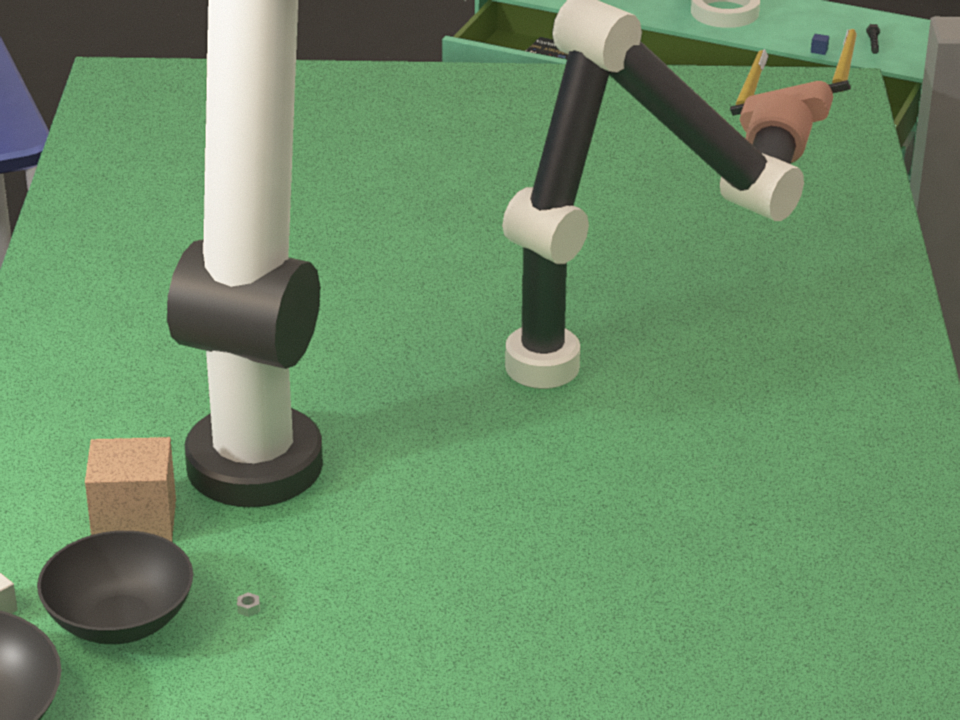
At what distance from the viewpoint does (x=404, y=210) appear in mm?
2685

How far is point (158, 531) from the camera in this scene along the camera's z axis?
218.0 cm

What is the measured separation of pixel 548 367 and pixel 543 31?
1439 millimetres

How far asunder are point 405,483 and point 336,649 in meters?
0.245

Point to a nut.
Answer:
(248, 604)

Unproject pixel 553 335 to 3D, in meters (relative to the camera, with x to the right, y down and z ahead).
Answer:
(0.074, -0.025, 2.376)

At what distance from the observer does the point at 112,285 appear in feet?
8.375

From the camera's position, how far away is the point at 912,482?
89.34 inches

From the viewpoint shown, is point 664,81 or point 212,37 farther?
point 664,81

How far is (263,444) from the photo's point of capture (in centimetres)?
222.4

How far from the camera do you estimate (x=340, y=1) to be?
15.061 feet

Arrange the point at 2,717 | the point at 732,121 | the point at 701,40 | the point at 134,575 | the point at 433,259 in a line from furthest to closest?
the point at 701,40
the point at 732,121
the point at 433,259
the point at 134,575
the point at 2,717

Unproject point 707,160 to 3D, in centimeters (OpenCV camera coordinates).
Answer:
(22.7, -19.9, 234.4)

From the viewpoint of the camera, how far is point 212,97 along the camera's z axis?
6.793 ft

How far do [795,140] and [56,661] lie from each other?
37.14 inches

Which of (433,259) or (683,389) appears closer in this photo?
(683,389)

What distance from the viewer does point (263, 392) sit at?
7.188ft

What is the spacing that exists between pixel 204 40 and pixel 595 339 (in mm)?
2162

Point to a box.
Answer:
(131, 485)
